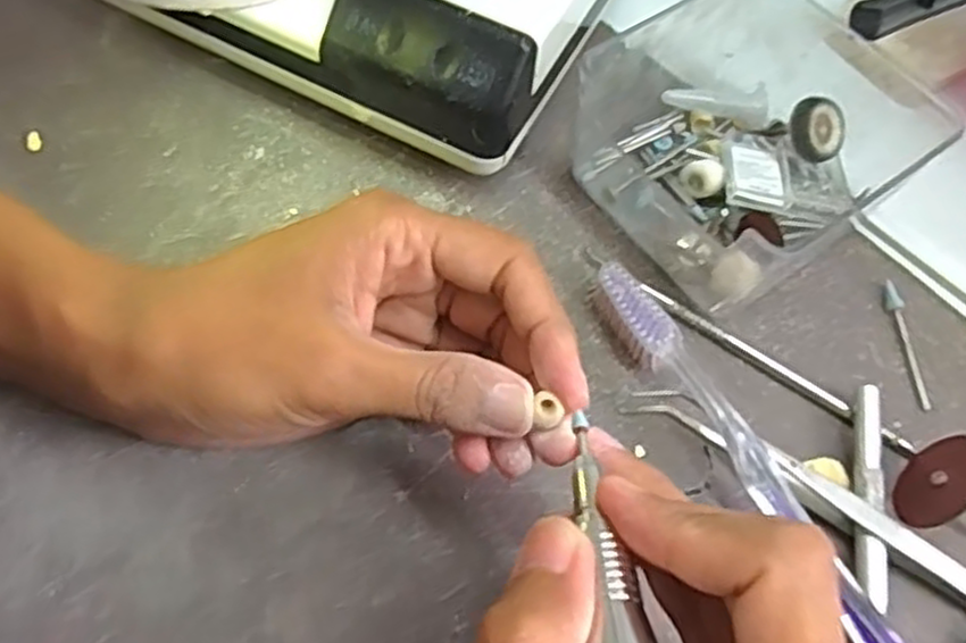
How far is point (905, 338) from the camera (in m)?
0.292
